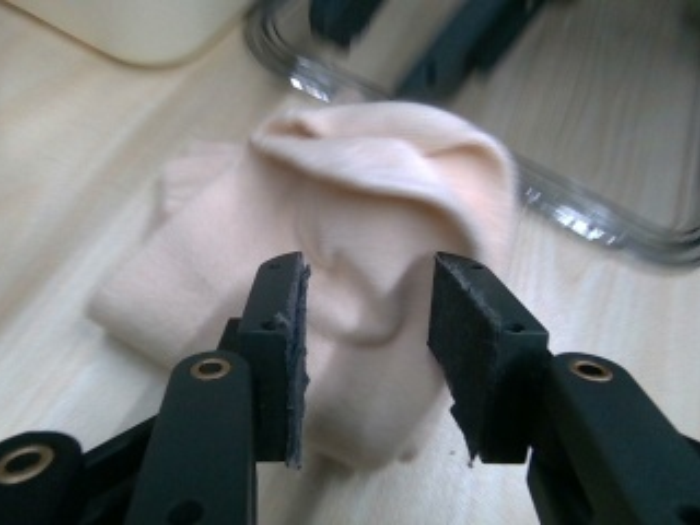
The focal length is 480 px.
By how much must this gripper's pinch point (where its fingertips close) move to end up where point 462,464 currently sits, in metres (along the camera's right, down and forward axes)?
(0.026, 0.047, 0.015)

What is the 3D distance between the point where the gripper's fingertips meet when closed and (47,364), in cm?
8.6

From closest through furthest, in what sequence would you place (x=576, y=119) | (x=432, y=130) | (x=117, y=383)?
(x=432, y=130) < (x=117, y=383) < (x=576, y=119)

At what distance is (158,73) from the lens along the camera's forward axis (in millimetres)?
173

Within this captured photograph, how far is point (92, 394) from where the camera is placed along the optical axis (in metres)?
0.119

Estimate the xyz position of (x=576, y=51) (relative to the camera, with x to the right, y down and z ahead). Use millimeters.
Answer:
(106, -99, 227)

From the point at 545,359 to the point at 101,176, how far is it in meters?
0.139

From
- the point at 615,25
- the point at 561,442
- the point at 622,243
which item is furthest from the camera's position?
the point at 615,25

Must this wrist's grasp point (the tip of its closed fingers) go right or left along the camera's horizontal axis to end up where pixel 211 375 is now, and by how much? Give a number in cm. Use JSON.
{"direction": "left", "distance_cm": 2.4}

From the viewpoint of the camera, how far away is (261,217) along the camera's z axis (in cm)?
11.0

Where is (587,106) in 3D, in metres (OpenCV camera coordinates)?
(0.103, -0.068, 0.210)

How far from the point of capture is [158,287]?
0.339ft

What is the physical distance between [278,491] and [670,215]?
174 millimetres

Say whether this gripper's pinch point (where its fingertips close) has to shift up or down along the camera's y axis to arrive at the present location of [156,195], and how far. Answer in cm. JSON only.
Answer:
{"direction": "up", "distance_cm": 2.9}

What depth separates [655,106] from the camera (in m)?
0.219

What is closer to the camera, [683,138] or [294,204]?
[294,204]

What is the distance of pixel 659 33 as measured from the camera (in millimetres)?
248

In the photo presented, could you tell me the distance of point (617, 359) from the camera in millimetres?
154

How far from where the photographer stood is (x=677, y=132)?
21.2 cm

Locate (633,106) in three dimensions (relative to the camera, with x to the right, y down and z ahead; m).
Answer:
(0.126, -0.070, 0.216)

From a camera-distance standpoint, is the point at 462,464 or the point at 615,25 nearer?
the point at 462,464

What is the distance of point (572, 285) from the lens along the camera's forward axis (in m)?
0.164

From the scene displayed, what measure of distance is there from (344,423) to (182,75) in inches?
5.53

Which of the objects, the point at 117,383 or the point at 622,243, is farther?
the point at 622,243

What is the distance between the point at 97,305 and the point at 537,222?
146 mm
